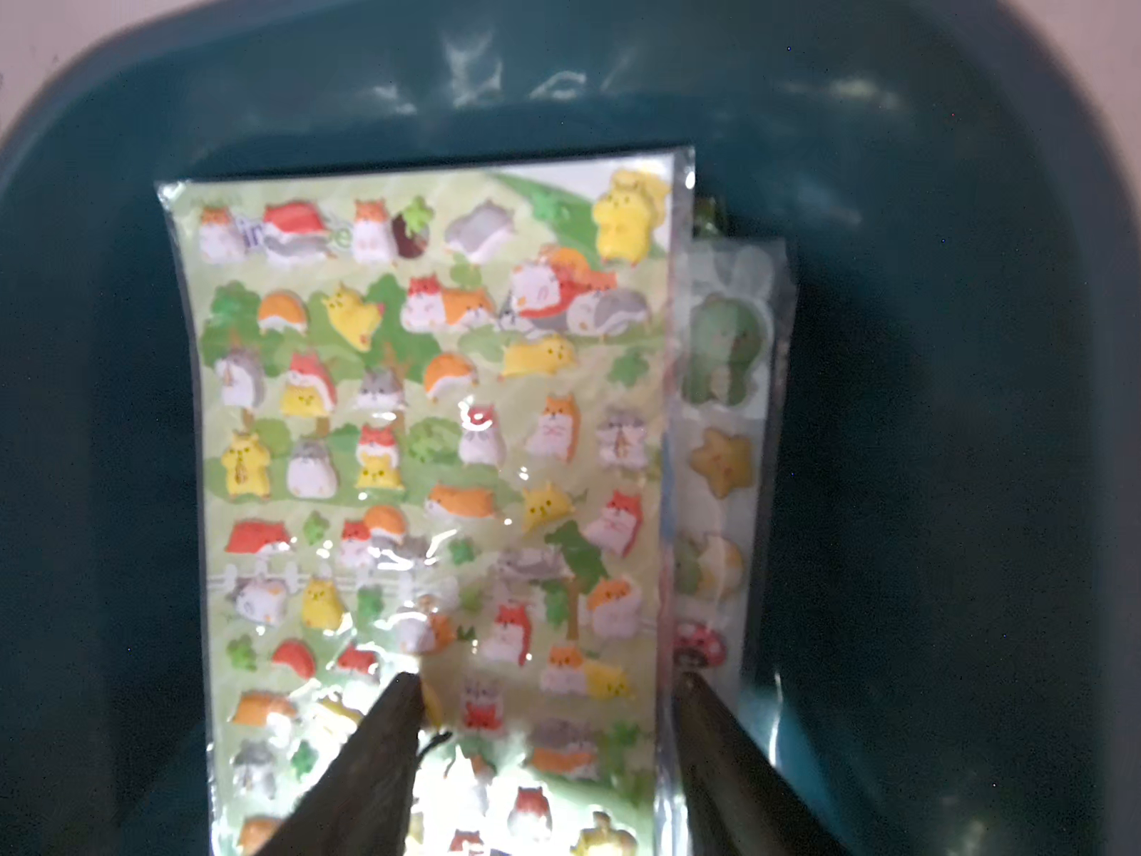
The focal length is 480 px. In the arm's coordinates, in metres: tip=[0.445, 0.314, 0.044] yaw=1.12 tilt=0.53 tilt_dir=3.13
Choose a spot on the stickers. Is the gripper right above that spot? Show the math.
Stickers: at (431, 416)
Where the gripper would land: (553, 689)
Error right in the picture ≈ -0.024 m
Error up in the picture ≈ 0.053 m
Picture right, in the arm's axes = (cos(yaw), sin(yaw)) = (cos(1.12), sin(1.12)) = (0.436, 0.900)
Picture up, in the arm's axes = (-sin(yaw), cos(yaw)) = (-0.900, 0.436)
Move = error right × picture right + error up × picture up = -0.024 × (0.436, 0.900) + 0.053 × (-0.900, 0.436) = (-0.058, 0.002) m
Goal = tip + move = (0.445, 0.314) + (-0.058, 0.002) = (0.387, 0.316) m
Length of the move = √((-0.058)² + 0.002²) = 0.058 m
Lined up (within 0.02 m)? 0.058 ≥ 0.02, so no
